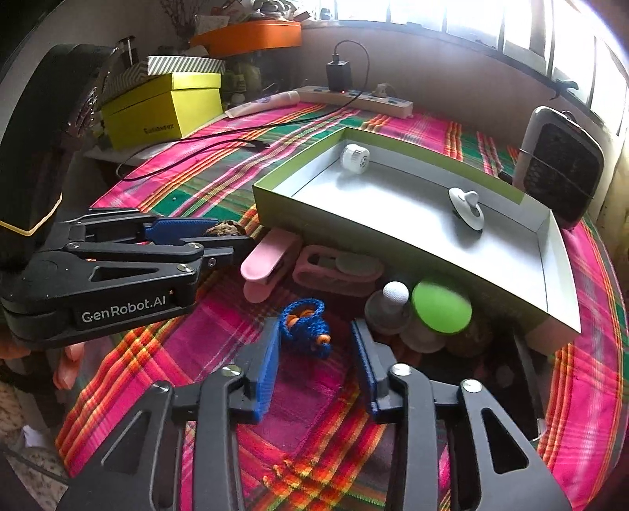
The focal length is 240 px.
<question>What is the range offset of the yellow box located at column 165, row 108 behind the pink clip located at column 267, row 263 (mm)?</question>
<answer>By about 171 millimeters.</answer>
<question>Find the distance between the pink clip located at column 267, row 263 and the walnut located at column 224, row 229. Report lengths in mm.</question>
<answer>Somewhere around 41 millimeters.</answer>
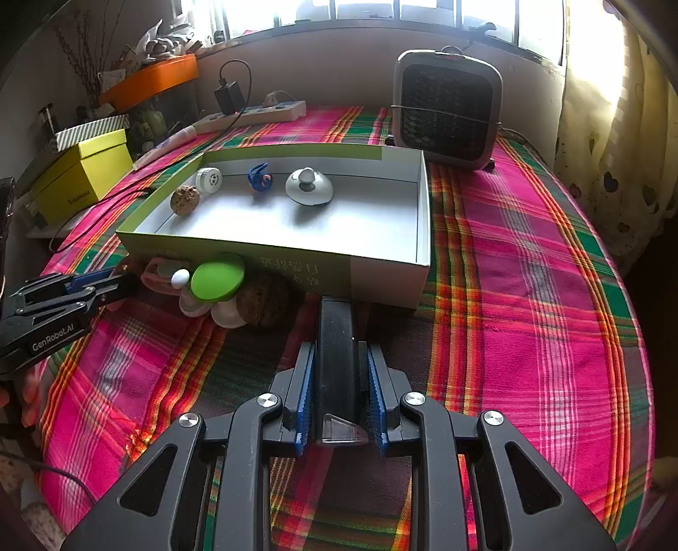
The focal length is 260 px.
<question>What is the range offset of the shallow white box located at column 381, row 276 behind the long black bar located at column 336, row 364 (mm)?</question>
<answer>By about 23 millimeters.</answer>
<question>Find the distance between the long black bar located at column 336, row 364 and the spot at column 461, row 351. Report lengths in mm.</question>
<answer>Somewhere around 70 millimeters.</answer>
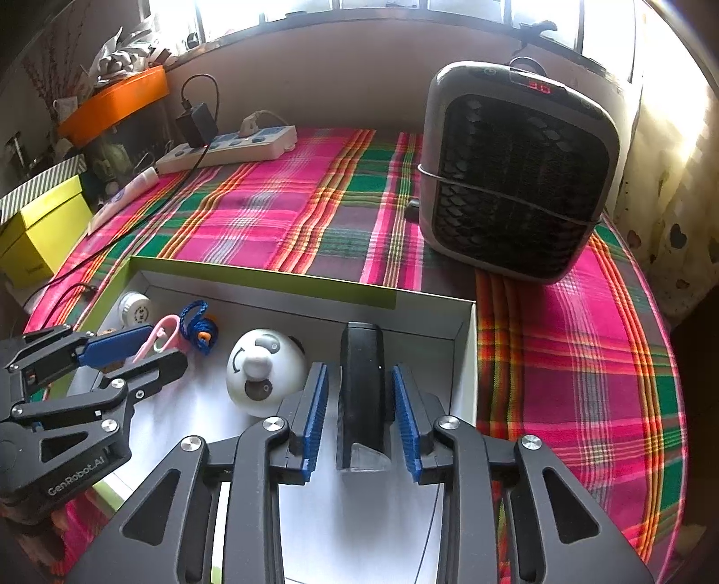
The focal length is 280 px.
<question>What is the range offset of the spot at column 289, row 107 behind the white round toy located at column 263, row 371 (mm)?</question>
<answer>By about 274 millimeters.</answer>
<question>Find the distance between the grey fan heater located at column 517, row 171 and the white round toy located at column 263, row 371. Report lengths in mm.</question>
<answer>Somewhere around 160 millimeters.</answer>
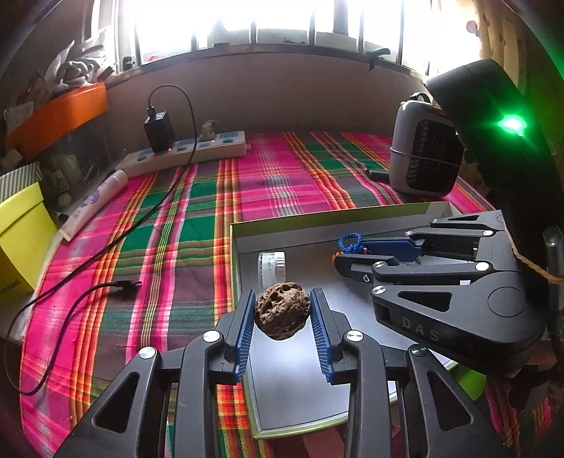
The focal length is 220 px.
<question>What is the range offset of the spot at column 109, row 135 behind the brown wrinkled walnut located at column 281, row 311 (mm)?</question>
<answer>By about 259 millimeters.</answer>
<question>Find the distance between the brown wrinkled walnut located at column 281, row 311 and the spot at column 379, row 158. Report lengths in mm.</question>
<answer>Somewhere around 369 millimeters.</answer>
